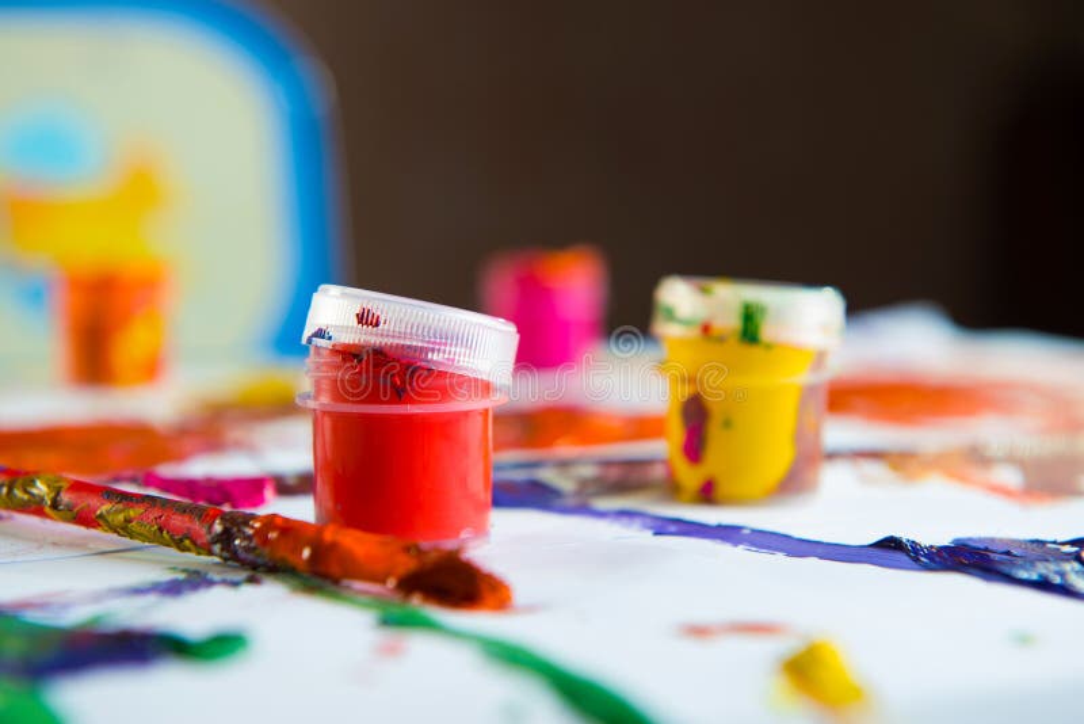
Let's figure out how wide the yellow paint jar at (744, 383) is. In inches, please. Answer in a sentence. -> To grasp the yellow paint jar at (744, 383), the gripper must open about 1.1 in.
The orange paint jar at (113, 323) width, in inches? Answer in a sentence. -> In reality, the orange paint jar at (113, 323) is 1.2 in wide.
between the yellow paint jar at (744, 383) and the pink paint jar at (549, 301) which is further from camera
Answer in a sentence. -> When the yellow paint jar at (744, 383) and the pink paint jar at (549, 301) are compared by camera distance, the farther is the pink paint jar.
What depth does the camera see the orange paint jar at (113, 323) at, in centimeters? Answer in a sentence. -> The distance from the camera to the orange paint jar at (113, 323) is 45.4 cm.
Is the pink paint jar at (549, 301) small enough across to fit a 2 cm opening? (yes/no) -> no
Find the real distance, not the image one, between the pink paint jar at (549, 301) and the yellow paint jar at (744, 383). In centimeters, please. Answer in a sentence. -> As the crow flies, the pink paint jar at (549, 301) to the yellow paint jar at (744, 383) is 17.6 cm.
